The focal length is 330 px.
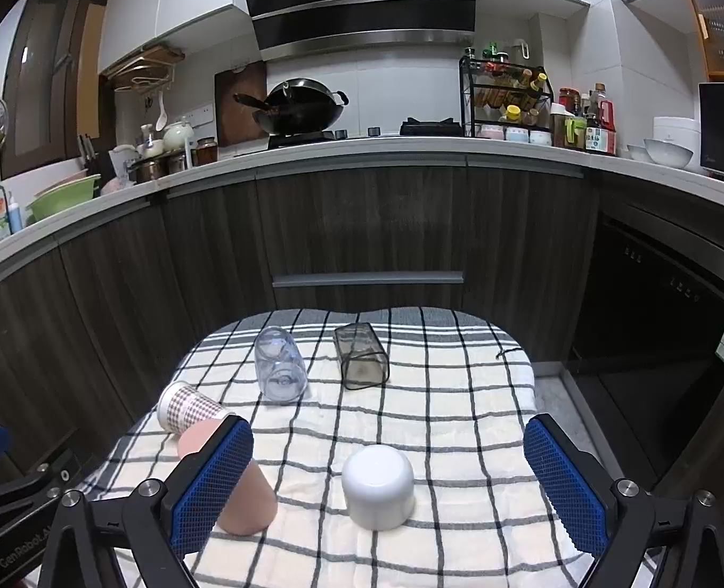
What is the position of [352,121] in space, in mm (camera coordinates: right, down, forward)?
(-51, -752, 1294)

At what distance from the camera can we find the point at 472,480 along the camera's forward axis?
28.5 cm

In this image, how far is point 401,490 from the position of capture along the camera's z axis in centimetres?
23.5

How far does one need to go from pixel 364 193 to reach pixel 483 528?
813 mm

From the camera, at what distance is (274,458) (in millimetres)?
336

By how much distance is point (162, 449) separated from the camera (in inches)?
13.37

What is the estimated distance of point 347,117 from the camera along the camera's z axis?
129.0 cm

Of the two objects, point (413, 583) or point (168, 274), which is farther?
point (168, 274)

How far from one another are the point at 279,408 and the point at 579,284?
37.01 inches

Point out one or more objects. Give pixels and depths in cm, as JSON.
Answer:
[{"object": "white cup", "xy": [378, 484], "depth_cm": 23.4}, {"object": "countertop", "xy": [329, 157], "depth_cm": 83.6}, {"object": "checked cloth", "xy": [436, 411], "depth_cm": 38.7}, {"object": "small table", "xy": [481, 402], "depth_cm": 39.0}]

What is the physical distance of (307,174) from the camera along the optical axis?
864 mm

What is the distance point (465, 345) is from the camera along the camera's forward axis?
51.1 centimetres

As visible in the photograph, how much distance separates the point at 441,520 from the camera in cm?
24.7

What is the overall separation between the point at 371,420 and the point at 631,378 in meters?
0.677

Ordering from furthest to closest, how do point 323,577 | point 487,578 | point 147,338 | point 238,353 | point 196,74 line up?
point 196,74 > point 147,338 > point 238,353 > point 323,577 > point 487,578

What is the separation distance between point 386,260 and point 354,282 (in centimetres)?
11.7

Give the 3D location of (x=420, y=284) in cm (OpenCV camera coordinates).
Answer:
(17.1, -3.0, 96.3)

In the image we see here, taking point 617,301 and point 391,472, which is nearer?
point 391,472
